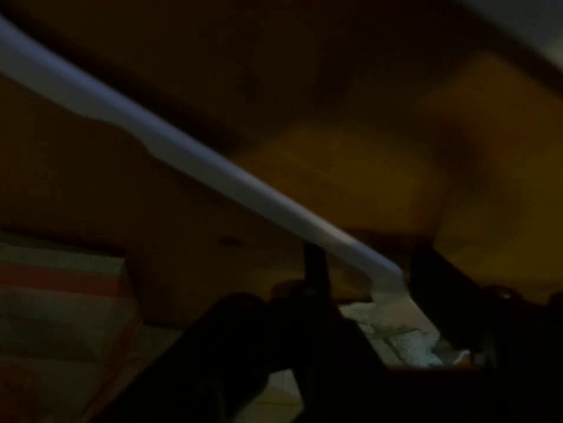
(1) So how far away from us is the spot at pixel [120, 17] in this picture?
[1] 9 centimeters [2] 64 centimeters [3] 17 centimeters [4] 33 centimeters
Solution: [1]
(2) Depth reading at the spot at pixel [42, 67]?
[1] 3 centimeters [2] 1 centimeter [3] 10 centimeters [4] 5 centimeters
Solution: [3]
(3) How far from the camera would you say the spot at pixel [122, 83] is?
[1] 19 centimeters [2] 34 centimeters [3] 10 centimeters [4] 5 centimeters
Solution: [3]
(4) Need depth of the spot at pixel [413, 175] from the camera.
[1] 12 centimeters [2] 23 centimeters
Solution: [1]
